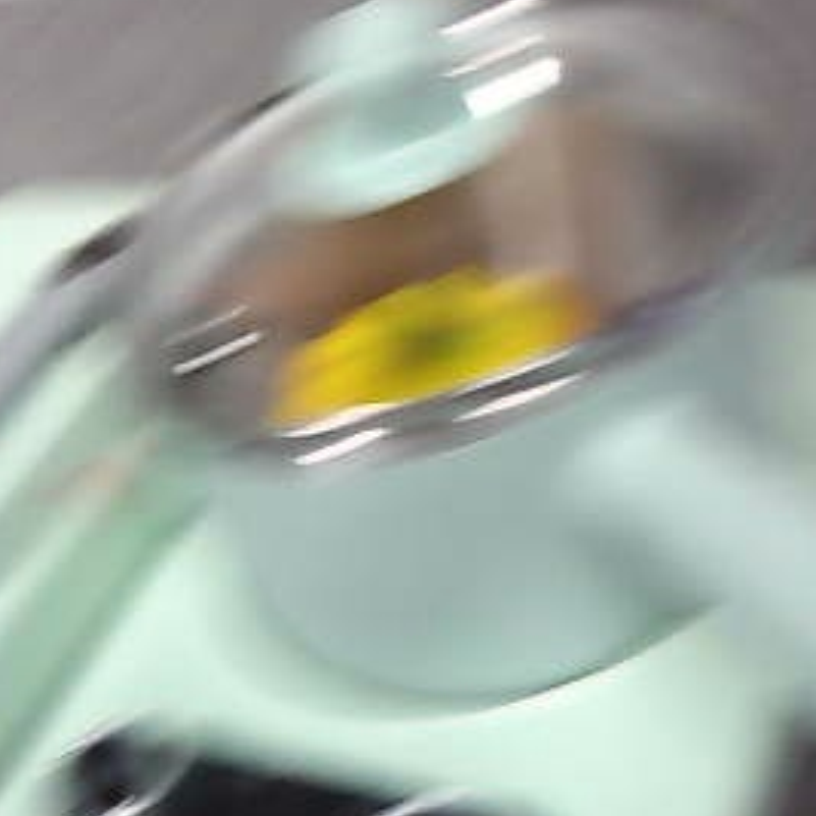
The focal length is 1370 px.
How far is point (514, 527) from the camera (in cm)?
28.8
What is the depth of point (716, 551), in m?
0.26
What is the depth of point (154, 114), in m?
0.74
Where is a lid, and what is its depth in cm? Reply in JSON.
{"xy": [340, 319], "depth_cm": 36.4}
